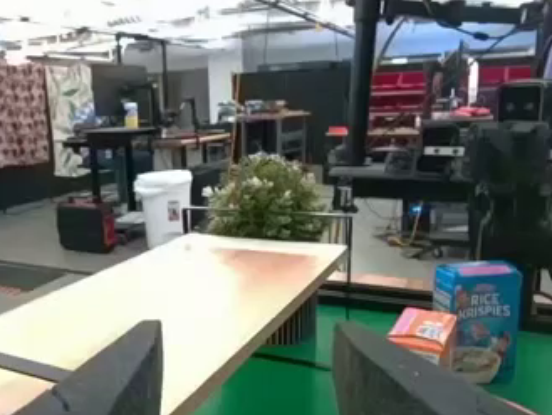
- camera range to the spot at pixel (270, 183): 25.8 inches.
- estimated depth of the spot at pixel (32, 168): 215.1 inches.
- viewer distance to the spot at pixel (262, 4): 214.9 inches.
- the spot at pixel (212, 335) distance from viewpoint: 14.2 inches.
